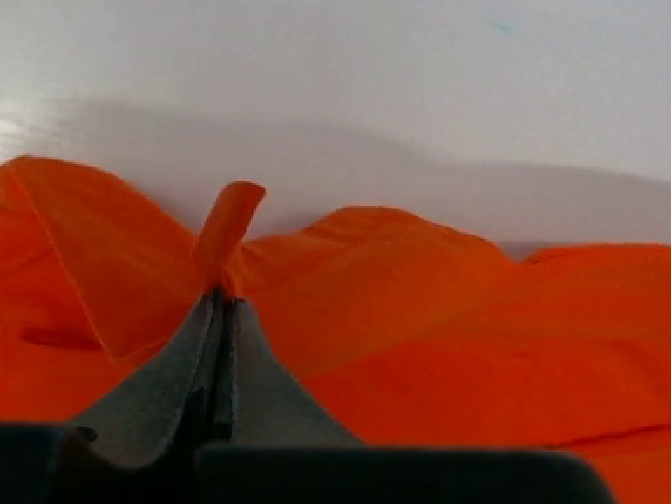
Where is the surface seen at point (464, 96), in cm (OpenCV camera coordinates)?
(7.1, -8.7, 39.2)

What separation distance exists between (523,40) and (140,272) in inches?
10.38

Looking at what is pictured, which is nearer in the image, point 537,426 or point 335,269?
point 335,269

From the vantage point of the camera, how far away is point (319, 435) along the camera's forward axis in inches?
3.09

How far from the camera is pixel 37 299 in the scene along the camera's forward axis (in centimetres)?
30.1

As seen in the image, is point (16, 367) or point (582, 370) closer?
point (16, 367)

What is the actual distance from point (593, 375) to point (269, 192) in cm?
23.4

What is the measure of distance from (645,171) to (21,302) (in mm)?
376

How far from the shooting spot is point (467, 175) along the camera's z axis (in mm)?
398

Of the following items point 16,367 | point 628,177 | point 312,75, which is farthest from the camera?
point 628,177

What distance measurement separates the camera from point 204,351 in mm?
108

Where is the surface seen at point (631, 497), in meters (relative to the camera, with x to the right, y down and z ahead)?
(0.190, 0.159, 0.467)

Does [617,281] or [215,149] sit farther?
[617,281]

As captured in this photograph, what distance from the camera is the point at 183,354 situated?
0.343 ft

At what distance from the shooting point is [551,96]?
41.6cm

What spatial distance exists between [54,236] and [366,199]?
0.17 m

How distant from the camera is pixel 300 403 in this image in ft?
0.29

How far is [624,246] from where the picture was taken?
432mm

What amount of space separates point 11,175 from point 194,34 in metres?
0.11

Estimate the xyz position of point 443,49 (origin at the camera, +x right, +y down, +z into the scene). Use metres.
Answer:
(0.059, -0.112, 0.384)

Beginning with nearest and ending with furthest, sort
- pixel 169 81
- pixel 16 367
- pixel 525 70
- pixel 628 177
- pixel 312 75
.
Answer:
pixel 16 367, pixel 169 81, pixel 312 75, pixel 525 70, pixel 628 177

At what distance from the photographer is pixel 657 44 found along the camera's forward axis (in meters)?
0.44

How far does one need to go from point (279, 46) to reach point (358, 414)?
0.658 feet
